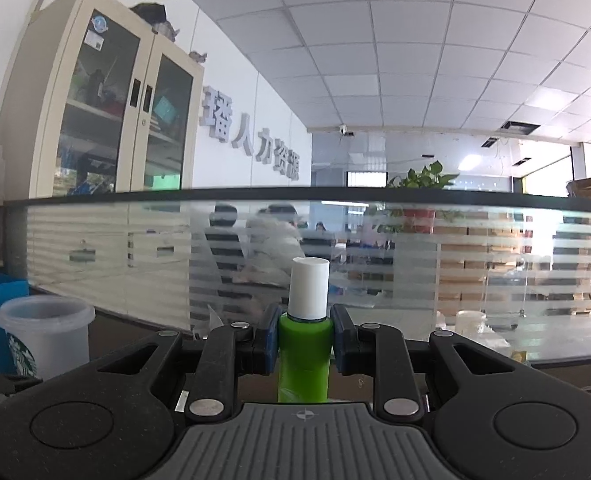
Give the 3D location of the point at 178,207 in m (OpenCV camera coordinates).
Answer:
(-0.176, -0.049, 0.473)

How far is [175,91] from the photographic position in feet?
4.123

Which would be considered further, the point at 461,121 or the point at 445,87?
the point at 461,121

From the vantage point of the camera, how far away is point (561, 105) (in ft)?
8.901

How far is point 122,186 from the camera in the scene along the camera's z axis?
40.42 inches

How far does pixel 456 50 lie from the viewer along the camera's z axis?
226.3cm

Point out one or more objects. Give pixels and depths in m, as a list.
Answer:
- green bottle (304, 358): 0.115 m

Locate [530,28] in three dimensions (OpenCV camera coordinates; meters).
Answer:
(1.787, -1.606, 1.641)

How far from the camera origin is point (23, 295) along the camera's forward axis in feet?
1.416

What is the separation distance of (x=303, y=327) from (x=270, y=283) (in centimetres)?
32.0

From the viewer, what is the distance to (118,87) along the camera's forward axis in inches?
37.32

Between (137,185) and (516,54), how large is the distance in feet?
9.932

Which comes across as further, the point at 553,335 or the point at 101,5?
the point at 101,5

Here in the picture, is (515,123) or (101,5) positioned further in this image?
(515,123)

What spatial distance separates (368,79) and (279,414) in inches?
140.53

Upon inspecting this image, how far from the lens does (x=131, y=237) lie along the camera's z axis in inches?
19.88

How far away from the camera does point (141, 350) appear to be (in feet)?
0.262

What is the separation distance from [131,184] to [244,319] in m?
0.872
